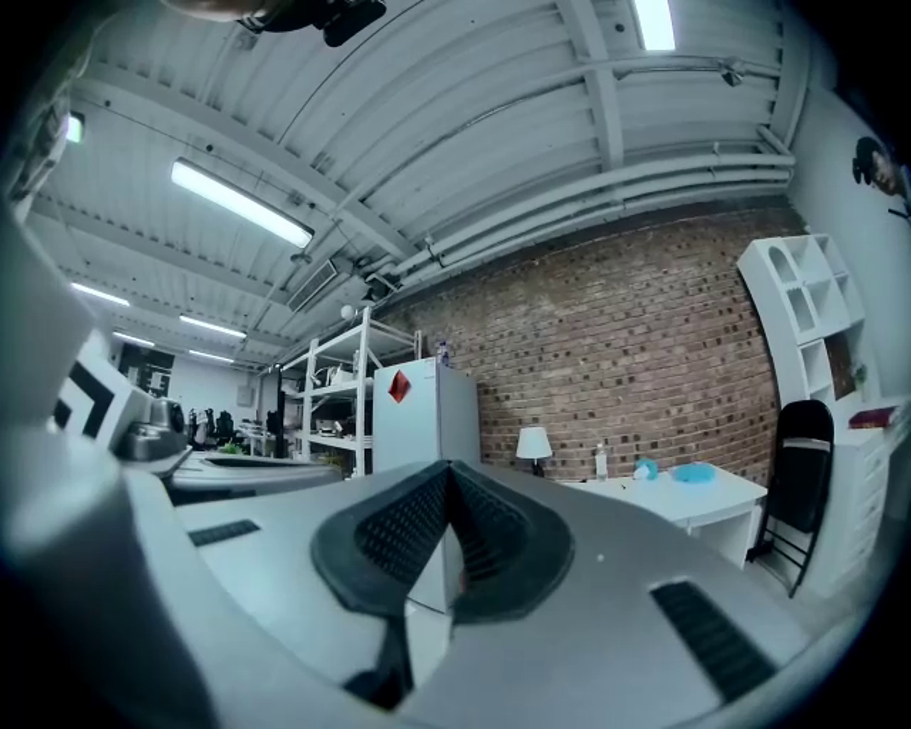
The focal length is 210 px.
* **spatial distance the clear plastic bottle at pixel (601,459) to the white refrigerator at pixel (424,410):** 41.1 in
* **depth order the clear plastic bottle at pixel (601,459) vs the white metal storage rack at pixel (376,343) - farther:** The white metal storage rack
